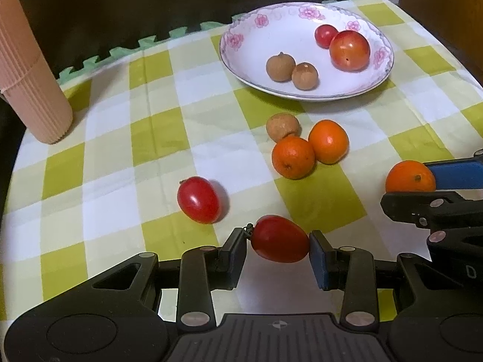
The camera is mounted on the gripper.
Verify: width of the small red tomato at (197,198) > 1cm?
yes
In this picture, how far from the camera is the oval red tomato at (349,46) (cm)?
approximately 25.6cm
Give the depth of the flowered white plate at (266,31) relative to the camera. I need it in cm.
approximately 31.4cm
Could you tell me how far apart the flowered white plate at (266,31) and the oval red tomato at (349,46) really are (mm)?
approximately 115mm
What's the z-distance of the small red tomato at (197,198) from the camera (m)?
approximately 0.187m
